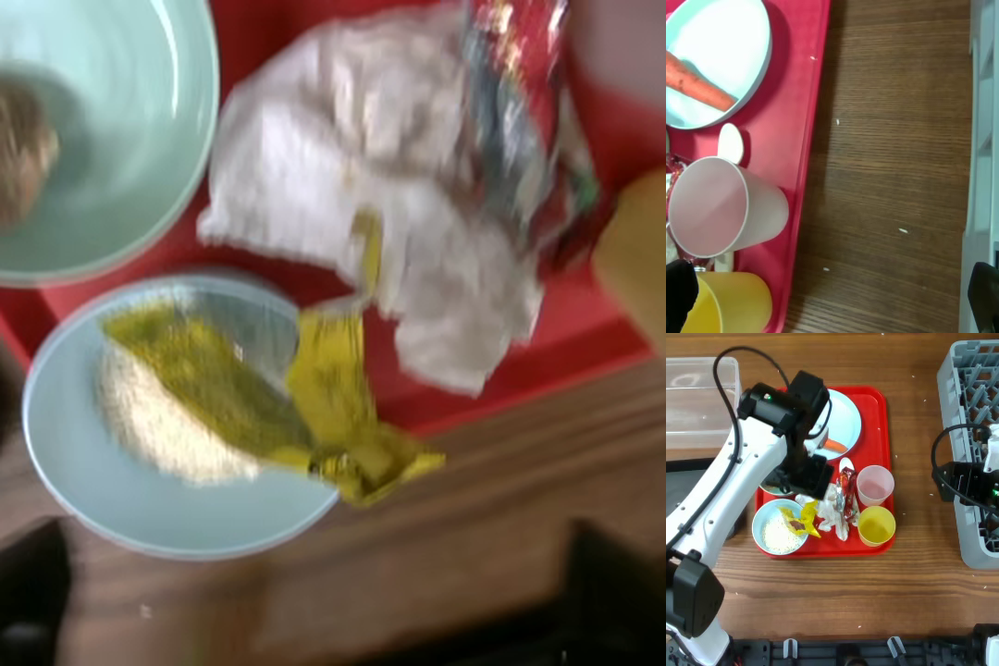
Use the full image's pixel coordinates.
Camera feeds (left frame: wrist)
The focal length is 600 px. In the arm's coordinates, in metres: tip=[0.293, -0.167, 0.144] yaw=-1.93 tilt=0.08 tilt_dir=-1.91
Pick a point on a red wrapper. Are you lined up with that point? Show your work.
Red wrapper: pixel (517, 93)
Going straight down, the gripper lands at: (291, 248)
Offset right in the picture ≈ 0.058 m
Offset up in the picture ≈ 0.061 m
Picture right, in the arm's axes = (cos(yaw), sin(yaw)) = (cos(-1.93), sin(-1.93)) = (-0.352, -0.936)
Picture up, in the arm's axes = (-sin(yaw), cos(yaw)) = (0.936, -0.352)
Move = offset right × picture right + offset up × picture up = 0.058 × (-0.352, -0.936) + 0.061 × (0.936, -0.352) = (0.037, -0.076) m
New position = tip + move = (0.293, -0.167) + (0.037, -0.076) = (0.330, -0.243) m
Distance to move = √(0.037² + (-0.076)²) = 0.085 m
Lined up (within 0.02 m)? 0.085 ≥ 0.02, so no
